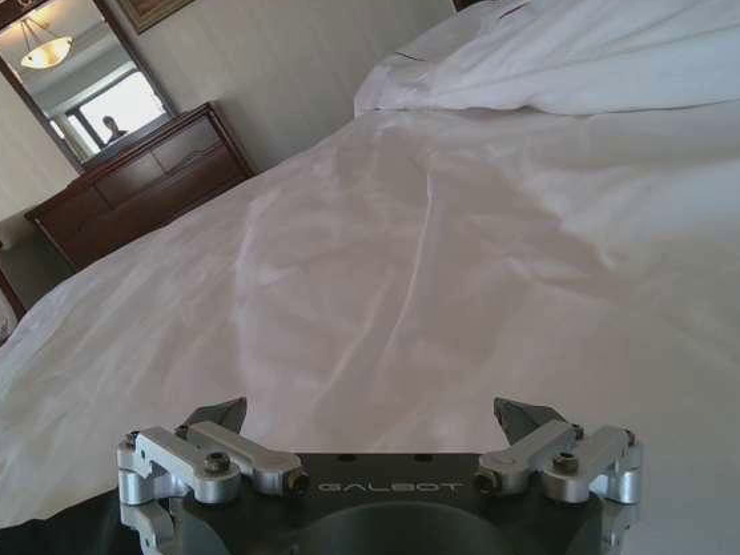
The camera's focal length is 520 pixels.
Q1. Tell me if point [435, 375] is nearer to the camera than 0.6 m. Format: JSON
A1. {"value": true}

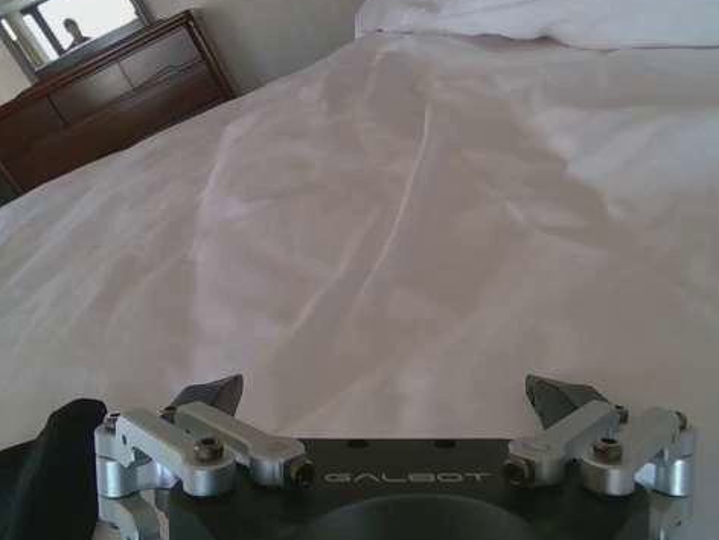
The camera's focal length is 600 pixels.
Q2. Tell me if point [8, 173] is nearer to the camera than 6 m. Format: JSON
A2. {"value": true}

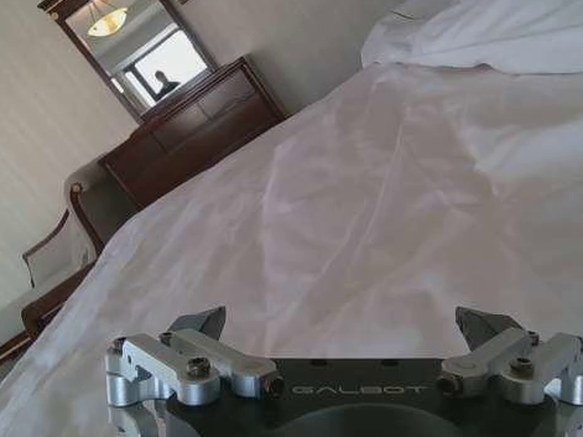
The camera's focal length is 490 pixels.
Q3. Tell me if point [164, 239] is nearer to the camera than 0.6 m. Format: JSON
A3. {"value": false}

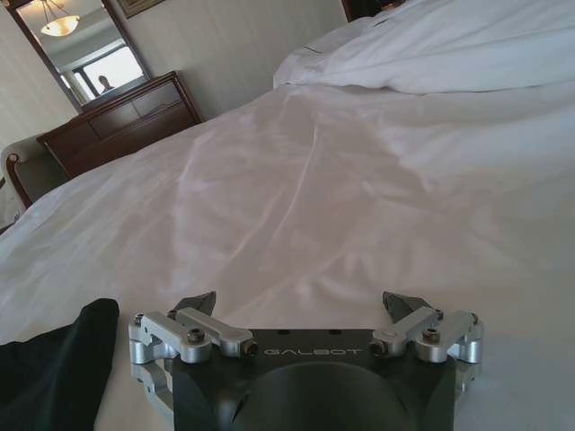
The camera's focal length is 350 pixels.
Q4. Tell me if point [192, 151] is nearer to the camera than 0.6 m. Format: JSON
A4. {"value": false}

